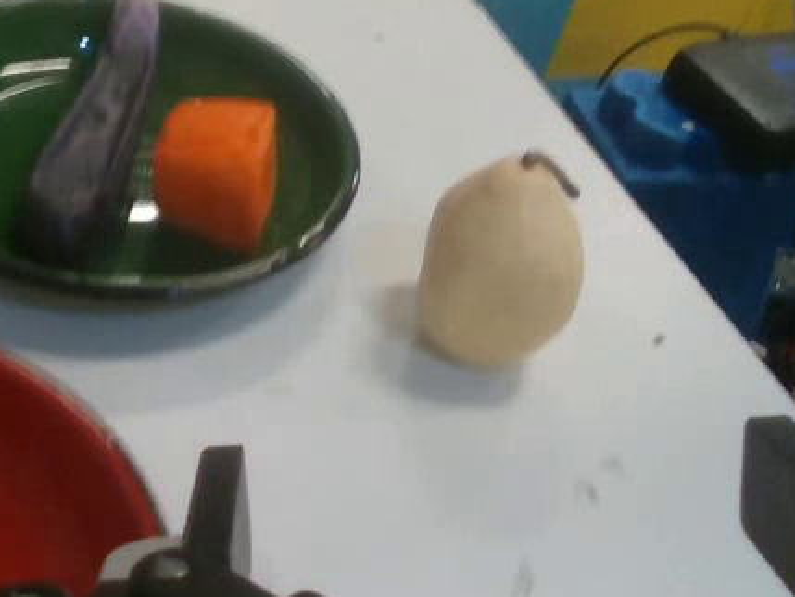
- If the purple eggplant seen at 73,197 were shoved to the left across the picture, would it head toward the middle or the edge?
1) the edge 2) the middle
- 1
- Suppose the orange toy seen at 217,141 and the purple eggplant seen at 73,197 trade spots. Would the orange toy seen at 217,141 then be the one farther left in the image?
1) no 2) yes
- 2
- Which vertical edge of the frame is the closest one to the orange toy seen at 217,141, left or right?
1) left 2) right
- 1
